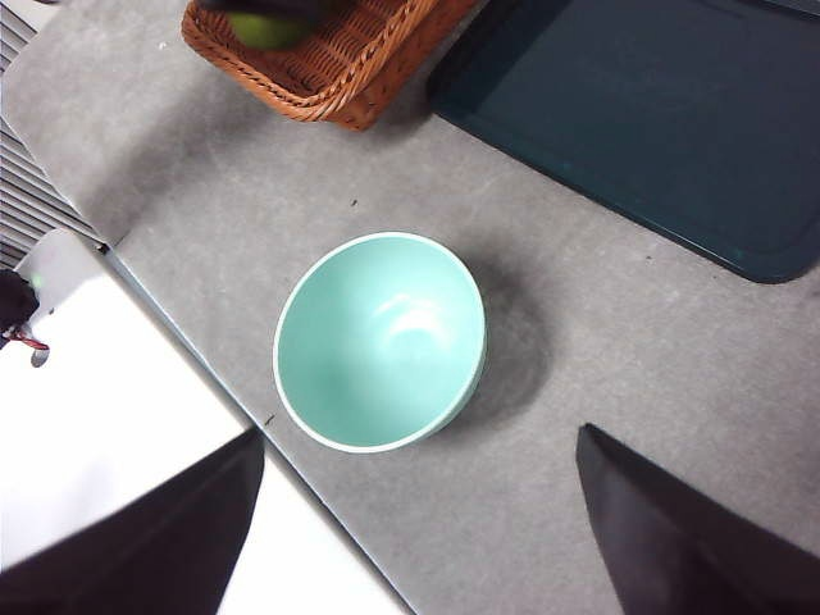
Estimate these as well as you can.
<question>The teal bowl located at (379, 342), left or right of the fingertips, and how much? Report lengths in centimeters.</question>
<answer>2.6 centimeters left.</answer>
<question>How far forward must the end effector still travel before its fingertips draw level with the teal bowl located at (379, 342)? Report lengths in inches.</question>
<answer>8.8 inches.</answer>
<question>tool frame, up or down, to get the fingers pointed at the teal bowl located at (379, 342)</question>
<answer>Down.</answer>
